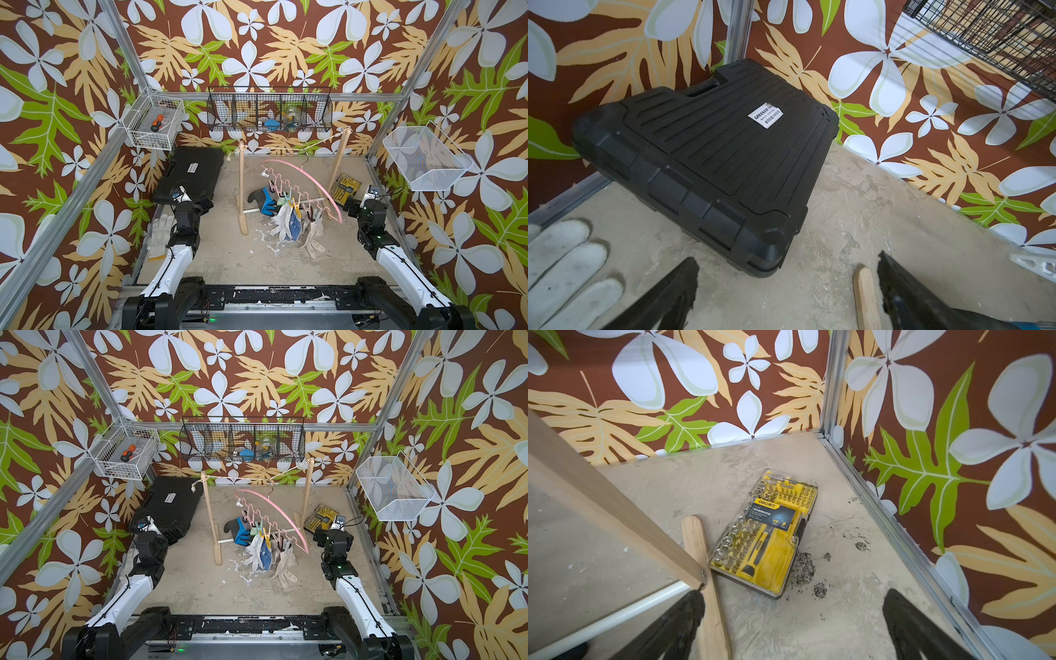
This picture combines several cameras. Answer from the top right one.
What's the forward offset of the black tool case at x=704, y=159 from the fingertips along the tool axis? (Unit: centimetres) 13.4
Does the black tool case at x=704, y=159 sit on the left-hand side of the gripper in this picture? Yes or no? yes
